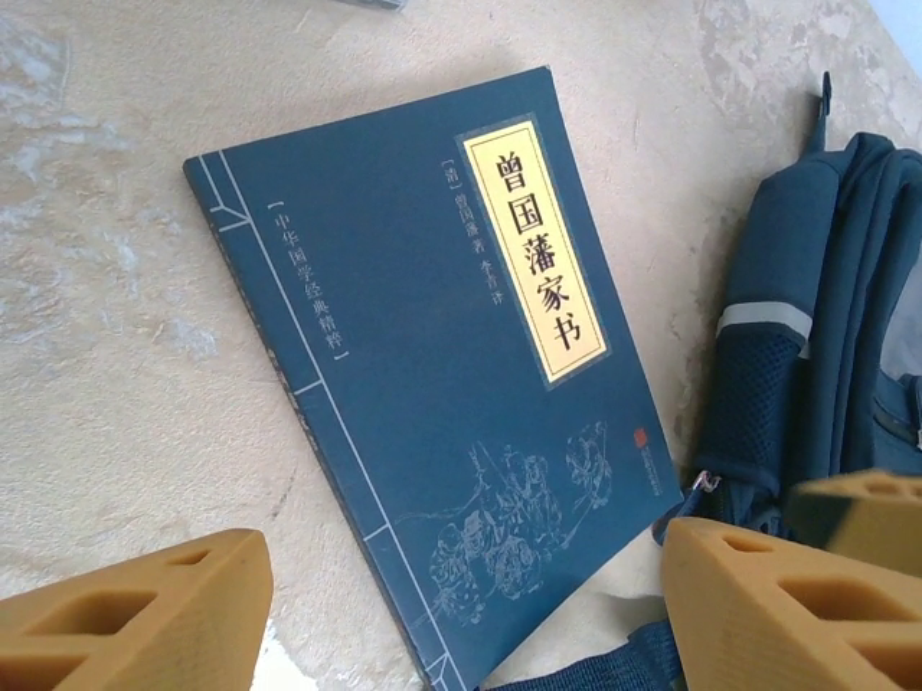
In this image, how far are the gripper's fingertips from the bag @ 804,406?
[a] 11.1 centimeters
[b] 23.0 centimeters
b
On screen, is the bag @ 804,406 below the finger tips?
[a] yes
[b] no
b
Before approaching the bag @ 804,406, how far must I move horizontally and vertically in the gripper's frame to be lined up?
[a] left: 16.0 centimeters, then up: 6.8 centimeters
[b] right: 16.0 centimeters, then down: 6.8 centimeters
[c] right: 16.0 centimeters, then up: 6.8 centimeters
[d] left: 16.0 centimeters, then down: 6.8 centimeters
b
